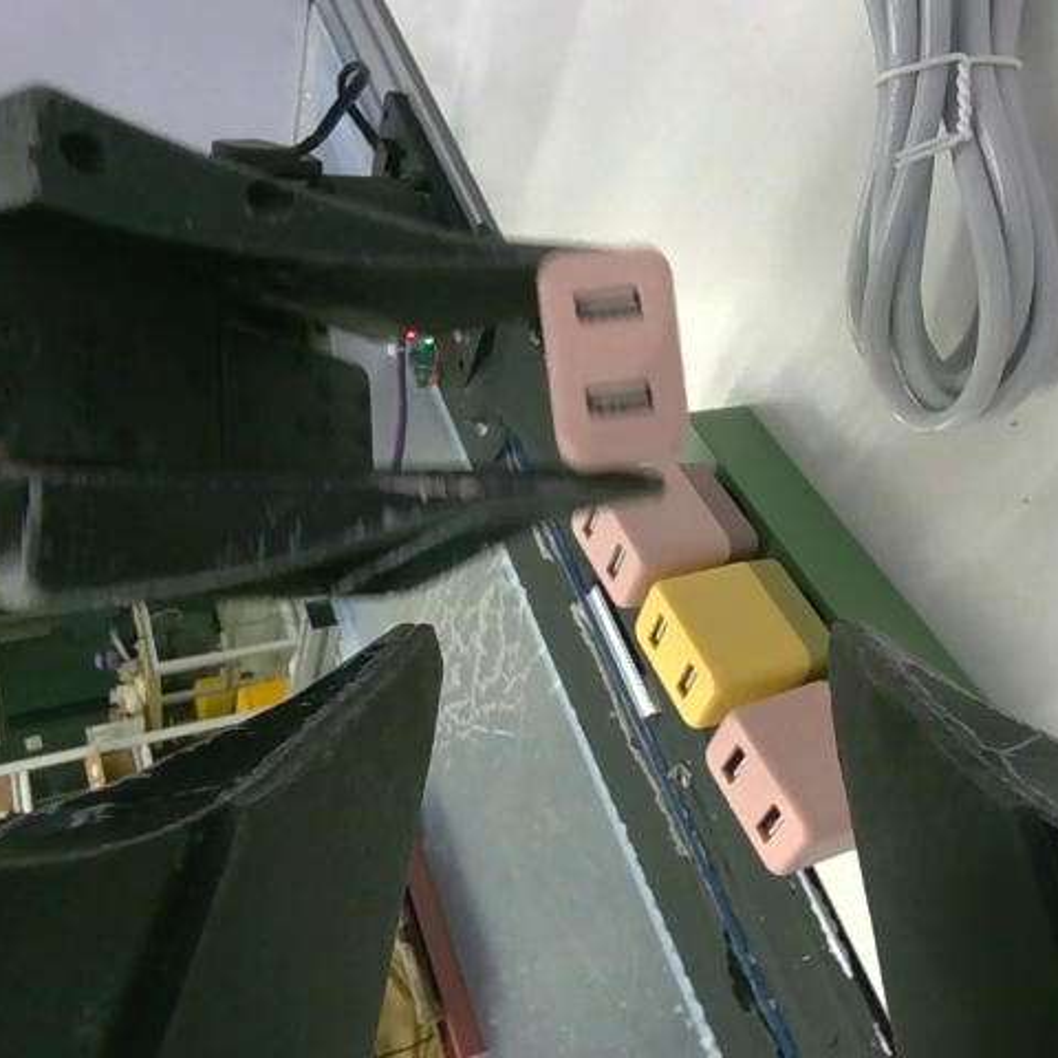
the depth move for the pink USB plug at x=607, y=292 to reach the yellow plug at x=730, y=629, relative to the camera, is farther
Taking the green strip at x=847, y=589 as reference, the pink USB plug at x=607, y=292 appears on the left side in the photo.
In camera directions, the green strip at x=847, y=589 must be moved to the yellow plug at x=730, y=629 by 3.8 cm to the left, 1.0 cm down and 2.4 cm back.
Vertical direction in the photo, the pink USB plug at x=607, y=292 to the green strip: down.
